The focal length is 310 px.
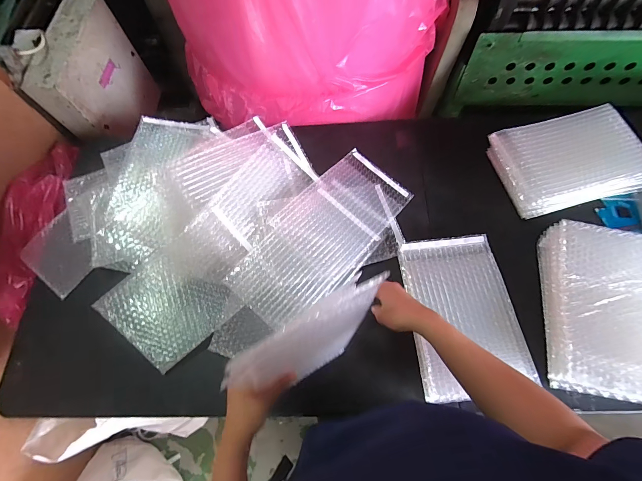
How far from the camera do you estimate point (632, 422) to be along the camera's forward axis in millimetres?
764

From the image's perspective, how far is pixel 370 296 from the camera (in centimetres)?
42.1

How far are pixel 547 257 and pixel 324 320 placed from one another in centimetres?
53.0

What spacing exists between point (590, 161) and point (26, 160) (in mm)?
1296

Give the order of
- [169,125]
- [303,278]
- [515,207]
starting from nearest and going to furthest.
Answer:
1. [303,278]
2. [515,207]
3. [169,125]

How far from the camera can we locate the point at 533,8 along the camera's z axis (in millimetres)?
748

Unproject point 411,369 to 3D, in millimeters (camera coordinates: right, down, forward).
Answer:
(169, 242, 587)

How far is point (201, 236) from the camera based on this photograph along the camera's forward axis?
60.8 cm

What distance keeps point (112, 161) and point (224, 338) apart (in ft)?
1.760

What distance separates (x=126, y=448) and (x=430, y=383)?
121.2cm

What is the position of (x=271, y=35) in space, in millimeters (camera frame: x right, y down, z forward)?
(-96, -396, 604)

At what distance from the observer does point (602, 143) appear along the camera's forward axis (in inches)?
26.53

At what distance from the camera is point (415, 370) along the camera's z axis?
22.91 inches

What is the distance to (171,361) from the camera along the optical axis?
0.620 meters

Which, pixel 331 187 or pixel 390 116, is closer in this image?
pixel 331 187

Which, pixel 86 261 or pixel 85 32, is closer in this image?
pixel 86 261

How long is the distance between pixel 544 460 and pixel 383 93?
0.804 meters

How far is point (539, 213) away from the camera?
68.5 cm

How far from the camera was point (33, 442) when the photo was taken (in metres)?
0.725

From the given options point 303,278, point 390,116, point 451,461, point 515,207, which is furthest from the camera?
point 390,116

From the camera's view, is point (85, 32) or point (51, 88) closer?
point (51, 88)

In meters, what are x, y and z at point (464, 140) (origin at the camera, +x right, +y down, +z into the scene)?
(0.370, -0.258, 0.807)

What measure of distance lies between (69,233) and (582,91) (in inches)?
54.32
